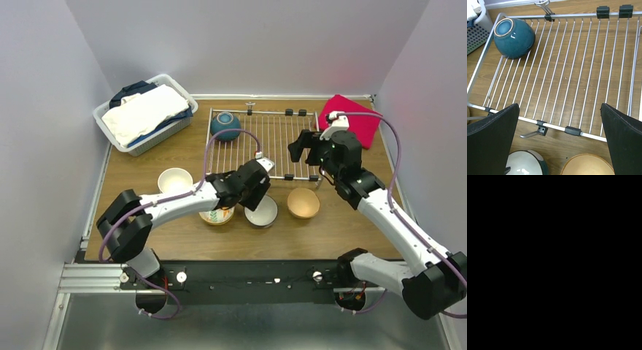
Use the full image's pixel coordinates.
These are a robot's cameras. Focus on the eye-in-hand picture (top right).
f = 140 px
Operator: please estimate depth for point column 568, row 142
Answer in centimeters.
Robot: 35.0 cm
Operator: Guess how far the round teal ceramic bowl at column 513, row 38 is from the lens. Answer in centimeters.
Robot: 38.6 cm
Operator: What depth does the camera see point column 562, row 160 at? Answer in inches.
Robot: 13.5 in
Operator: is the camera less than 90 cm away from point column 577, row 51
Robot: yes
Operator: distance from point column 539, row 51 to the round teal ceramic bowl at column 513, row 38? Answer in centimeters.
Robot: 10.5 cm
